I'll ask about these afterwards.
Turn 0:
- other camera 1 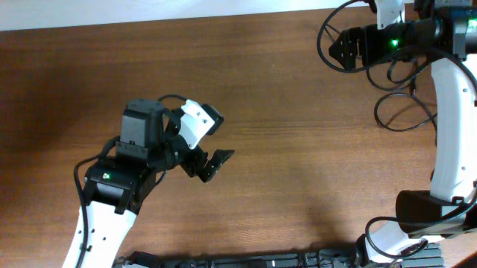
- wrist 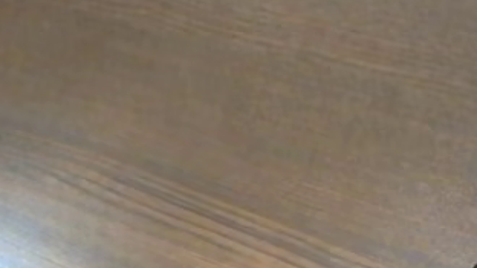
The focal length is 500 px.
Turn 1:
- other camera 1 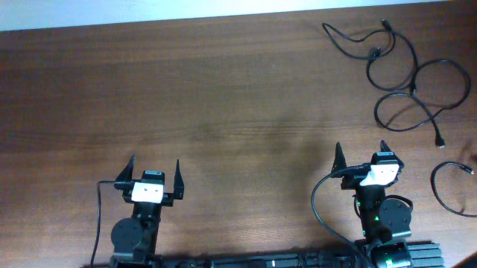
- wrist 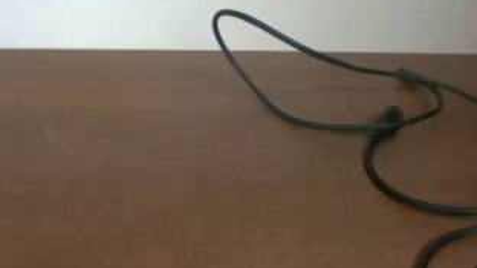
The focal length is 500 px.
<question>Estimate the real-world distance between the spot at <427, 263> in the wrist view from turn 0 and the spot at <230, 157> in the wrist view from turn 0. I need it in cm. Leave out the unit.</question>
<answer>17.9</answer>
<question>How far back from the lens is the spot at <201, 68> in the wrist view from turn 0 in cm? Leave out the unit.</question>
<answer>44.9</answer>
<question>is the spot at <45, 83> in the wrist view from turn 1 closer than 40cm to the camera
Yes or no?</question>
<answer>No</answer>
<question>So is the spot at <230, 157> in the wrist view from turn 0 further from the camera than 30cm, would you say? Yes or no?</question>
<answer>Yes</answer>
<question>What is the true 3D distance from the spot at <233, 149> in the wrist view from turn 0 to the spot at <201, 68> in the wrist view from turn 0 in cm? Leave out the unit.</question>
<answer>8.0</answer>
